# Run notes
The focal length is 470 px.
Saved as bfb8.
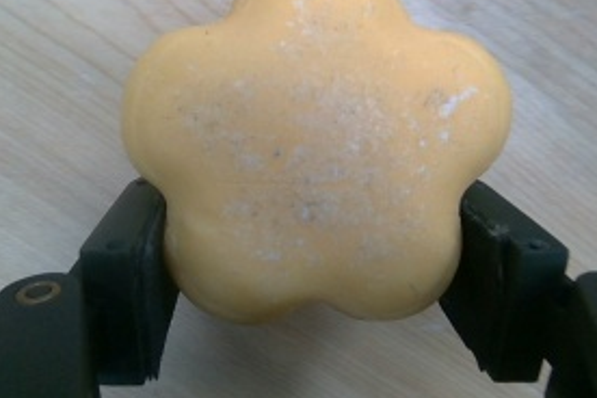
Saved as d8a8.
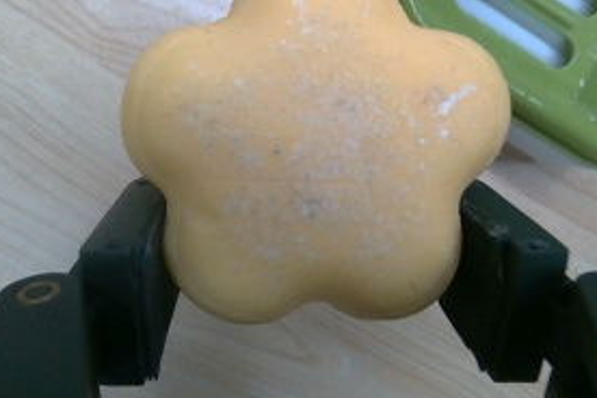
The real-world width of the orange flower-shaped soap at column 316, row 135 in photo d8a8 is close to 6.0 cm.
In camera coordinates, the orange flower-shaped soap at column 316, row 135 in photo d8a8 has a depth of 7.1 cm.
